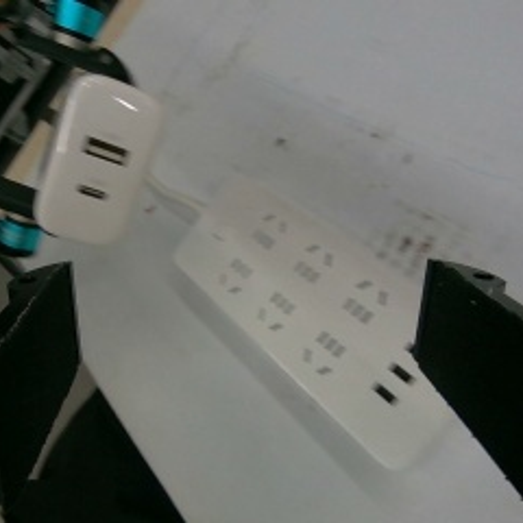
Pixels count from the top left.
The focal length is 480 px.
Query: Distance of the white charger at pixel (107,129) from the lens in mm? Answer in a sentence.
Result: The distance between the lens and the white charger at pixel (107,129) is 148 millimeters.
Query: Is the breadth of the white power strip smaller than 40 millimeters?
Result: no
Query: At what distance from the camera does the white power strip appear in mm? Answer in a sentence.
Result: The photo places the white power strip at a depth of 287 millimeters.
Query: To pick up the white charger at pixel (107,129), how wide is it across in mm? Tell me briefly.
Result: The white charger at pixel (107,129) measures 31 millimeters across.
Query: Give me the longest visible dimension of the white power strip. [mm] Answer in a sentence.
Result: Along its longest axis, the white power strip measures 207 millimeters.
